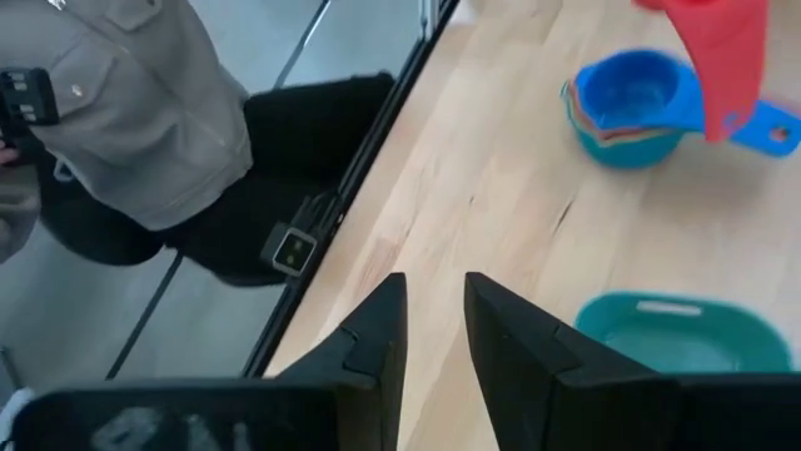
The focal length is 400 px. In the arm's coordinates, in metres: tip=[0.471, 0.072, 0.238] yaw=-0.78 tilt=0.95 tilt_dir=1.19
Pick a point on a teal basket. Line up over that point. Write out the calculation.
Teal basket: at (685, 336)
Going straight down, the gripper lands at: (572, 385)
Offset right in the picture ≈ 0.078 m
Offset up in the picture ≈ 0.026 m
Picture right, in the arm's axes = (cos(yaw), sin(yaw)) = (cos(-0.78), sin(-0.78)) = (0.711, -0.703)
Picture up, in the arm's axes = (-sin(yaw), cos(yaw)) = (0.703, 0.711)
Move = offset right × picture right + offset up × picture up = 0.078 × (0.711, -0.703) + 0.026 × (0.703, 0.711) = (0.074, -0.036) m
Target = tip + move = (0.471, 0.072) + (0.074, -0.036) = (0.545, 0.036) m
Distance to move = √(0.074² + (-0.036)²) = 0.082 m
Lined up to begin with (within 0.02 m)? 0.082 ≥ 0.02, so no
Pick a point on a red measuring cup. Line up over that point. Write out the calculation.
Red measuring cup: at (721, 25)
Going straight down, the gripper lands at: (572, 385)
Offset right in the picture ≈ 0.110 m
Offset up in the picture ≈ 0.127 m
Picture right, in the arm's axes = (cos(yaw), sin(yaw)) = (cos(-0.78), sin(-0.78)) = (0.711, -0.703)
Picture up, in the arm's axes = (-sin(yaw), cos(yaw)) = (0.703, 0.711)
Move = offset right × picture right + offset up × picture up = 0.110 × (0.711, -0.703) + 0.127 × (0.703, 0.711) = (0.167, 0.013) m
Target = tip + move = (0.471, 0.072) + (0.167, 0.013) = (0.638, 0.085) m
Distance to move = √(0.167² + 0.013²) = 0.168 m
Lined up to begin with (within 0.02 m)? 0.168 ≥ 0.02, so no
